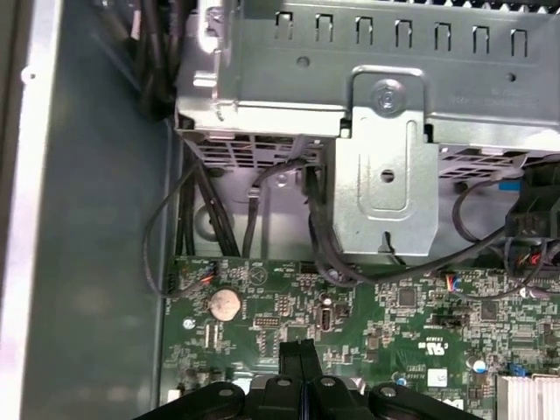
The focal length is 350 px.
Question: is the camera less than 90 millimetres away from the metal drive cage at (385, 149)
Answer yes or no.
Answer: no

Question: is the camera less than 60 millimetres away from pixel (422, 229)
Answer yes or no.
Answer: no

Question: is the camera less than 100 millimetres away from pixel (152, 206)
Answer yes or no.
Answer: no

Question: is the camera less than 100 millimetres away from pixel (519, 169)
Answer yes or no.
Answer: no

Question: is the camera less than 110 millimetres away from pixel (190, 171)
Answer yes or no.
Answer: no

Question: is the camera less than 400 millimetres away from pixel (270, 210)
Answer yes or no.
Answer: yes

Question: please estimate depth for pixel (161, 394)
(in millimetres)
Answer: about 225 millimetres

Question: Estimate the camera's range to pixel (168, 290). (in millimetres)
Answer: about 225 millimetres

